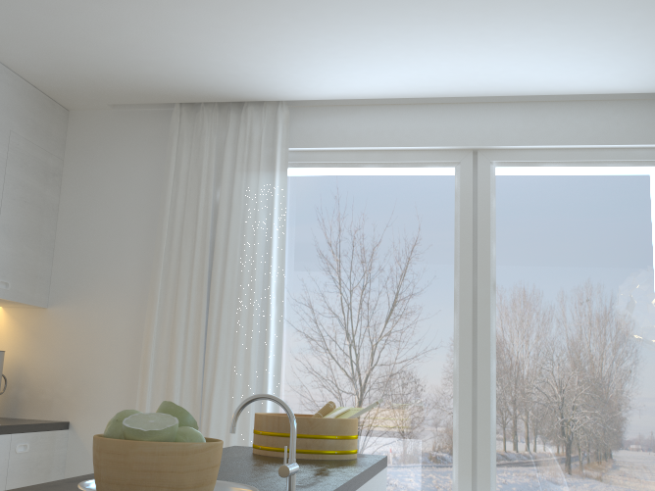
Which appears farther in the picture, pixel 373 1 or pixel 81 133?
pixel 81 133

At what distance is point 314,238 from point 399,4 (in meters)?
1.60

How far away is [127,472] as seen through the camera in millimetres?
1290

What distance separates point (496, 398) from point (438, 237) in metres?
0.86

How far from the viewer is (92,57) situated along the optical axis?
4.12 metres

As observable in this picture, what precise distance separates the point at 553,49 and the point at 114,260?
8.37 ft

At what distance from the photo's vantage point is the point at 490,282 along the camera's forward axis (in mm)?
4498

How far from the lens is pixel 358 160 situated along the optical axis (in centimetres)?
470

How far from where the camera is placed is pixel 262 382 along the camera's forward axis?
4.45 m

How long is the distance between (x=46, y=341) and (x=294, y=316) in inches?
54.5

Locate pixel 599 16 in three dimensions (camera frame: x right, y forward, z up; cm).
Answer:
(109, 350, 92)

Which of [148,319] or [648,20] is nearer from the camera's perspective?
[648,20]

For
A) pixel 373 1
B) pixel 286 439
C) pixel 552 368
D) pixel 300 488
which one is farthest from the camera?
pixel 552 368

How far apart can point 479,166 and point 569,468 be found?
1.56m

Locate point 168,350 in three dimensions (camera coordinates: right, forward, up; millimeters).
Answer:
(-839, 4571, -551)

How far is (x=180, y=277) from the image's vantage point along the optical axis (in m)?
4.61

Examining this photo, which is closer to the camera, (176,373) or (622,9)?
(622,9)

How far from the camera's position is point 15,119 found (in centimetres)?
438

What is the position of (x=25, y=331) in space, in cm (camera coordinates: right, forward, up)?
(-168, 478, -48)

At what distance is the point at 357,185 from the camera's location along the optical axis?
4713mm

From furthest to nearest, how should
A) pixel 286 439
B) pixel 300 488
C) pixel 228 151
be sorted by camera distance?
1. pixel 228 151
2. pixel 286 439
3. pixel 300 488

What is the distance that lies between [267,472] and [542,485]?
2.30m

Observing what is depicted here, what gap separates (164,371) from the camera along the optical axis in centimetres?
455
